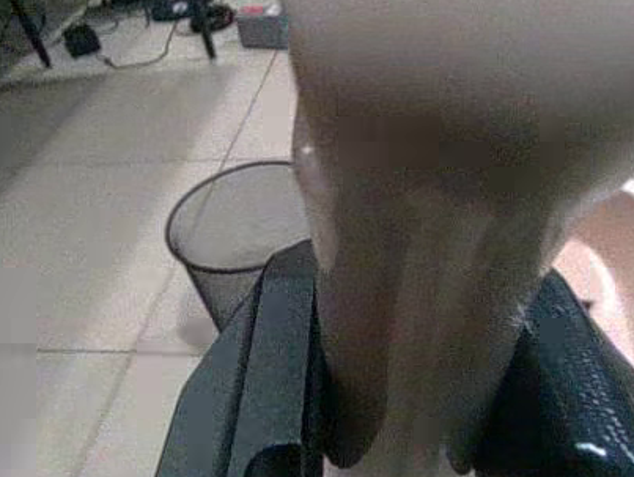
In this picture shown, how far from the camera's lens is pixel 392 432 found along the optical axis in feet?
0.230

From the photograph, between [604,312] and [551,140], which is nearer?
[551,140]

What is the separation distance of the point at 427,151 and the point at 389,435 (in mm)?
35

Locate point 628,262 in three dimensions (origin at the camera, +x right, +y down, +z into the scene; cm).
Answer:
(24.6, 1.9, 49.0)

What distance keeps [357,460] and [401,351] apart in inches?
1.08

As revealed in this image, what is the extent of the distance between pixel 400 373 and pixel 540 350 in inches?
0.70

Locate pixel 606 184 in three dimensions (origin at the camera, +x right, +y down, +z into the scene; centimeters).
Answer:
(2.6, -0.5, 5.5)

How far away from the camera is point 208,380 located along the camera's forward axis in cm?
6.9

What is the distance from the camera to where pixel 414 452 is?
7.3 centimetres

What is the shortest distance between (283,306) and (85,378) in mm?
951

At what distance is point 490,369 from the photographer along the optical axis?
6.3cm

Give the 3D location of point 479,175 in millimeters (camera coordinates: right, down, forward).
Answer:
(13, -5, 51)

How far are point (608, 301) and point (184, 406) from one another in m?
0.492

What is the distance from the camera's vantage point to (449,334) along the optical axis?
56 millimetres

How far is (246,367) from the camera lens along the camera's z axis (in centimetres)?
6.6

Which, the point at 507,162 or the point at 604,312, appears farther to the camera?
the point at 604,312

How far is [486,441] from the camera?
0.075m

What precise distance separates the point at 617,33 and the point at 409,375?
0.035 meters

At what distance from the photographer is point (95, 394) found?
920 millimetres

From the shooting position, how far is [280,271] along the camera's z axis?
79mm
